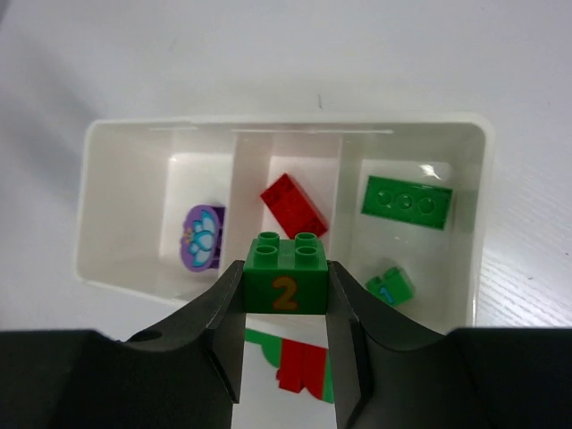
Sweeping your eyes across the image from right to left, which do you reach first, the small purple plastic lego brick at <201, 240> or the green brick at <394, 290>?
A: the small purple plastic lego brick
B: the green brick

B

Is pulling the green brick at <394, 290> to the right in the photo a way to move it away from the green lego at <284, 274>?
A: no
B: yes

B

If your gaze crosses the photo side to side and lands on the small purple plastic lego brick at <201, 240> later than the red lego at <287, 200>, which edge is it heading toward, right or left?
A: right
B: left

B

